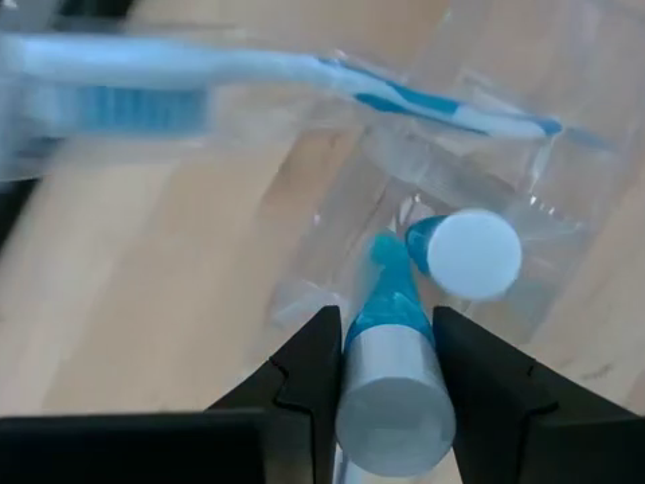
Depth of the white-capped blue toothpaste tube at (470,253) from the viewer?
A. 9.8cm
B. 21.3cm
A. 9.8cm
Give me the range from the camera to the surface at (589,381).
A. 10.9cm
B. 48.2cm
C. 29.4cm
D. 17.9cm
D. 17.9cm
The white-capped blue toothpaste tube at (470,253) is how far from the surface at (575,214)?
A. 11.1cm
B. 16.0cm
A. 11.1cm
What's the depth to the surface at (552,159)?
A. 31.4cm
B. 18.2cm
B. 18.2cm
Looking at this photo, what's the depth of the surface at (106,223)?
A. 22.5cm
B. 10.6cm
A. 22.5cm
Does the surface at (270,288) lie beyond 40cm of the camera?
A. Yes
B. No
B. No
